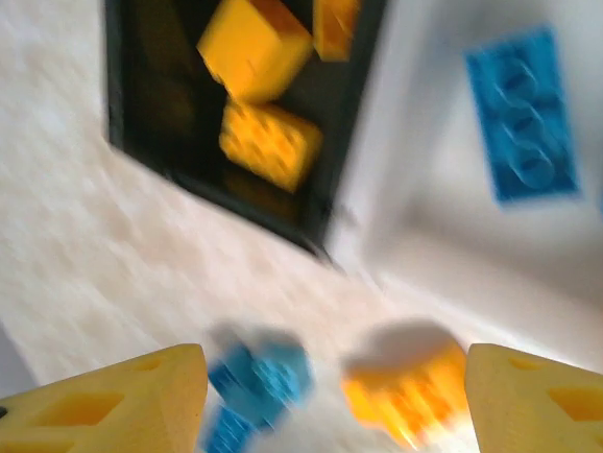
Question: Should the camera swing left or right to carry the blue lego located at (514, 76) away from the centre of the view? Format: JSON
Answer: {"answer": "left"}

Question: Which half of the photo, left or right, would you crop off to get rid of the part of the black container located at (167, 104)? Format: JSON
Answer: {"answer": "left"}

